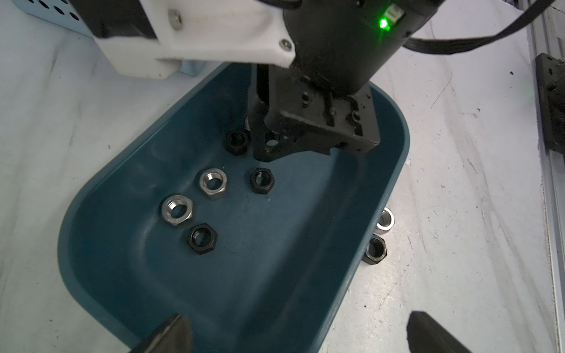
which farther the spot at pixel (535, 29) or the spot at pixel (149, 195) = the spot at pixel (535, 29)
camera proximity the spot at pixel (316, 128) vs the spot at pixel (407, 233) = the spot at pixel (316, 128)
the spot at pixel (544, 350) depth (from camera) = 21 centimeters
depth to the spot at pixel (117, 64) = 10 centimeters
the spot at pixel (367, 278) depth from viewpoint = 21 centimeters
